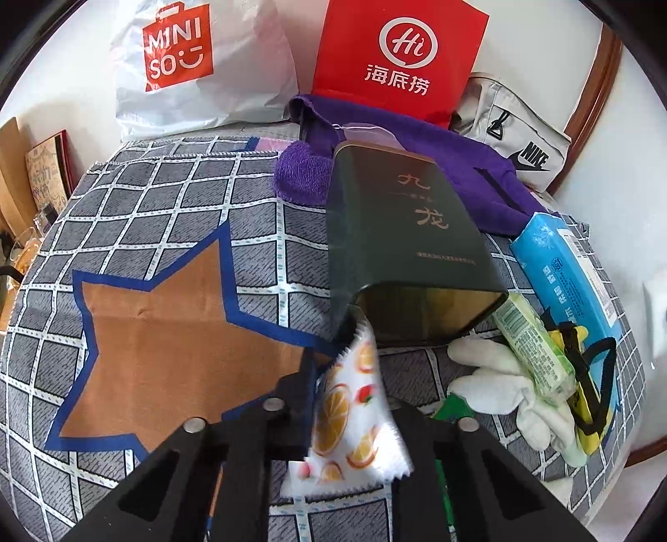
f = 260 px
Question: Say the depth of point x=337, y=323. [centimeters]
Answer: approximately 12.3 cm

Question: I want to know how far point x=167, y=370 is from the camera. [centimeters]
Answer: approximately 10.7 cm

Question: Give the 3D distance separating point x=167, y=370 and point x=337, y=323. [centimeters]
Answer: approximately 9.1 cm

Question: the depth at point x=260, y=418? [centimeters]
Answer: approximately 7.0 cm

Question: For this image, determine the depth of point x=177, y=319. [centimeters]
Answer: approximately 12.2 cm

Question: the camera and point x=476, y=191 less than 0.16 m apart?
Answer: no

